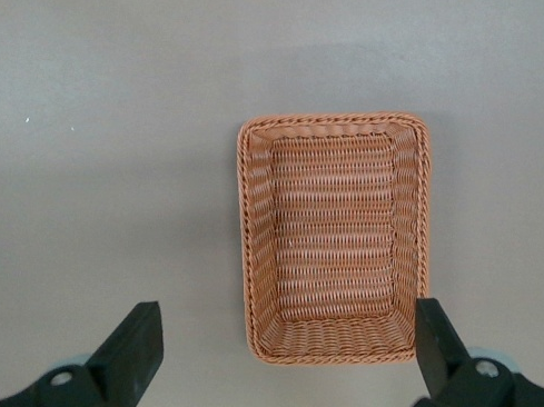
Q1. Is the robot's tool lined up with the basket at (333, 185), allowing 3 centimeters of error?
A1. No.

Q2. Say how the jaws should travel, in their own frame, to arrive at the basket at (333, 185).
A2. 3.6 centimeters right, 3.9 centimeters down, 43.4 centimeters forward.

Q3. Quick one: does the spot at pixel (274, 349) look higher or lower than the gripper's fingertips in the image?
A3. Lower.

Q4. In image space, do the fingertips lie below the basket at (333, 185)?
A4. Yes.

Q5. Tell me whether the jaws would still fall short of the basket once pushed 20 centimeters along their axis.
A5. Yes.

